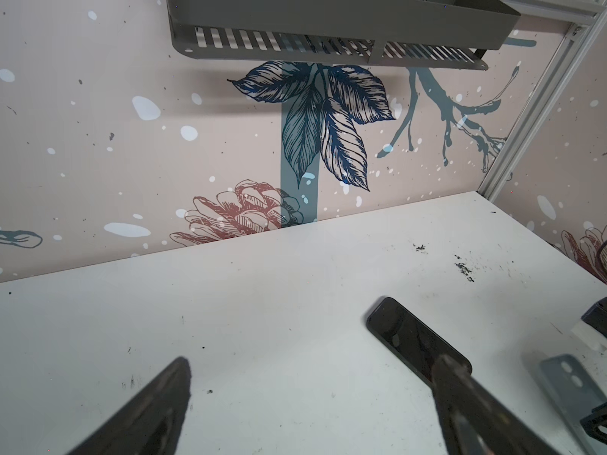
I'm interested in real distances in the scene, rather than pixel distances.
Any idea how far the spot at 33,83 is from the spot at 540,185? Tell me briefly. Estimated: 100.1 cm.
How far away from the viewer does the spot at 267,353 sit? Tell me briefly. 36.9 cm or so.
What's the camera depth reading for the spot at 493,151? Answer in a sentence. It's 69.4 cm away.
What distance is the spot at 33,83 from the camera at? Tell me briefly. Approximately 30.9 cm.
i need the depth for the spot at 139,106
Answer in a sentence. It's about 36.1 cm away.
What's the range from the camera to the spot at 540,185? Tell me briefly. 64.8 cm from the camera.
